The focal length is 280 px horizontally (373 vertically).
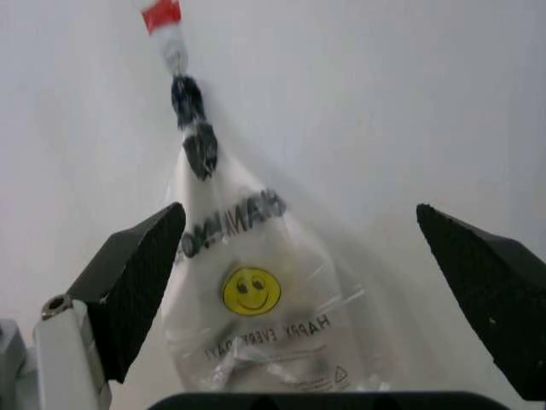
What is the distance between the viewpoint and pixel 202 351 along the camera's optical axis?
1.509ft

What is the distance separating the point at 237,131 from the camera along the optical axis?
1.361 ft

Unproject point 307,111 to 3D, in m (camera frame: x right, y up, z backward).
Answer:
(0.052, 0.099, -0.385)

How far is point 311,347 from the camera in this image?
0.399m

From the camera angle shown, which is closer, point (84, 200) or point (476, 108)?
point (476, 108)

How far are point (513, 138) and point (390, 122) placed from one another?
14.5 centimetres

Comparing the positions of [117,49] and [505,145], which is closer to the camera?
[505,145]

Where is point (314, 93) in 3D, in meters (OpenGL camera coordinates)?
(0.060, 0.115, -0.378)

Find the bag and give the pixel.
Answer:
[256, 290]

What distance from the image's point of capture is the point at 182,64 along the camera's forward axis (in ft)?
1.341

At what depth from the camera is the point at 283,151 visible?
40.6 centimetres

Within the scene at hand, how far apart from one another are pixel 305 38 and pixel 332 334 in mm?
305

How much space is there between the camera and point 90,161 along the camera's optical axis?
1.598ft

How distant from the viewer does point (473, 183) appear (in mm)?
358

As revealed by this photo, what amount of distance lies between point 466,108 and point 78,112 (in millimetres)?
587

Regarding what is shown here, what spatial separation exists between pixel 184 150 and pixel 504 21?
0.422 metres

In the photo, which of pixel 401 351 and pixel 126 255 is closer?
pixel 126 255

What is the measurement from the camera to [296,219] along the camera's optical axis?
38.1 cm
